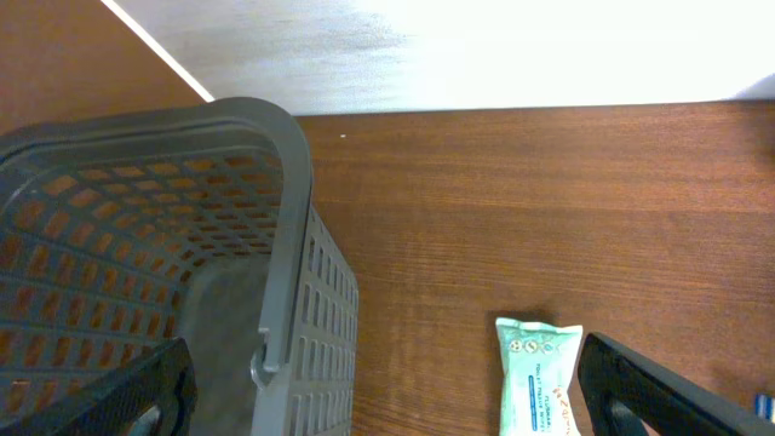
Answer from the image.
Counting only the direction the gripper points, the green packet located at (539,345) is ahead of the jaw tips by 9.0 in.
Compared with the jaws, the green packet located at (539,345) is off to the right.
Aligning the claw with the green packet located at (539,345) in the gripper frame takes 6.0 in right and 8.5 in down.
